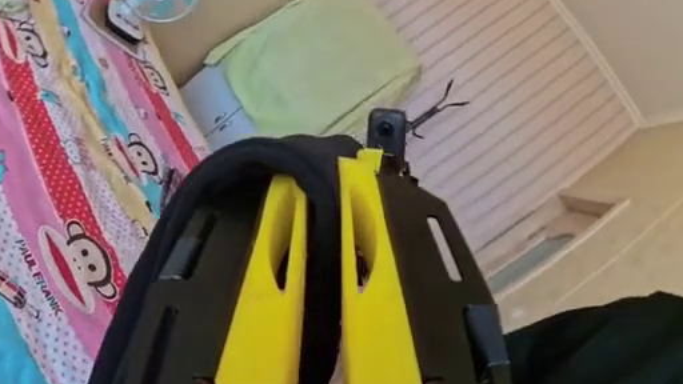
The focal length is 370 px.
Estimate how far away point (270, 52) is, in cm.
197.7
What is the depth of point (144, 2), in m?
1.14
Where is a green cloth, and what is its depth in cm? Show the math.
Location: (331, 55)
Edges: (252, 120), (386, 19)
Size in pixels = √((386 - 252)² + (120 - 19)²) = 168 px
Actual size ≈ 93.2 cm
Depth = focal length · actual size / size in pixels = 370 · 93.2 / 168 = 205.3 cm
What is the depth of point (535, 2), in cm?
198.8
